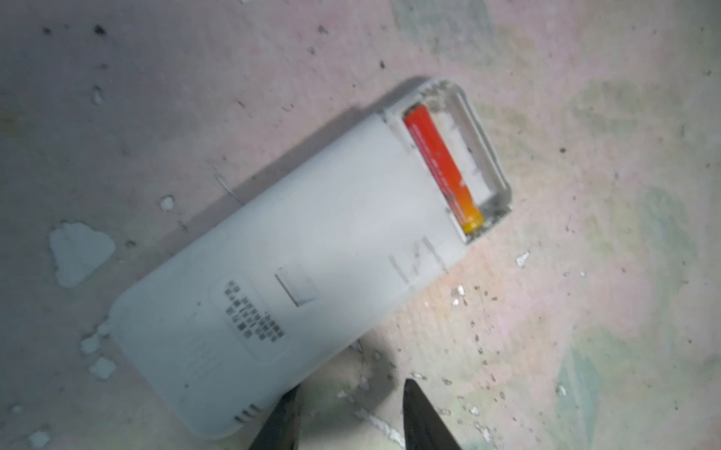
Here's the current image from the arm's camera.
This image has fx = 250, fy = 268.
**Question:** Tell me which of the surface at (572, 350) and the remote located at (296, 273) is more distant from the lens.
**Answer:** The surface at (572, 350)

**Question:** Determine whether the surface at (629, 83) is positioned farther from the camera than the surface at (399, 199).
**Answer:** Yes

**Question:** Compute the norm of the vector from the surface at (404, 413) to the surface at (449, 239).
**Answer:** 0.058 metres

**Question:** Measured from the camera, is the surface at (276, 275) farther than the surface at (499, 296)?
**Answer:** No

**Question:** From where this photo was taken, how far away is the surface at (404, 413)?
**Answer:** 0.087 metres

